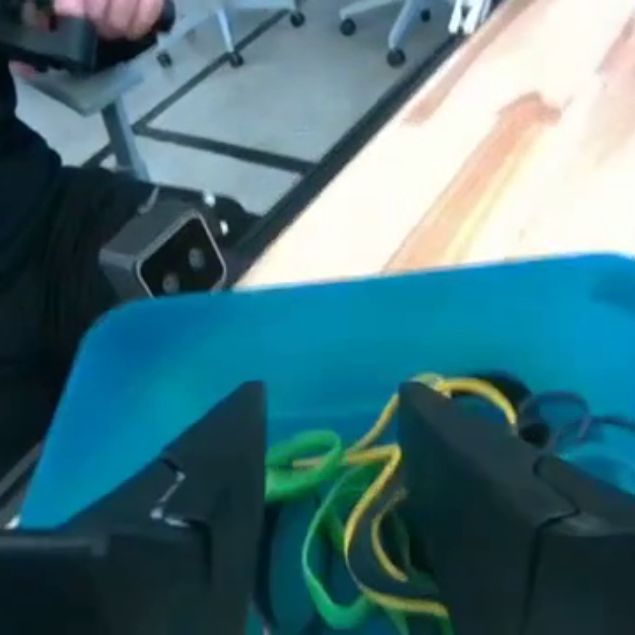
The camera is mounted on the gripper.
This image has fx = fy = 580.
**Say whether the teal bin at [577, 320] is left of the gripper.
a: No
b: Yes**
a: No

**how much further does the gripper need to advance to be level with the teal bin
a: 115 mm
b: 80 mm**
b: 80 mm

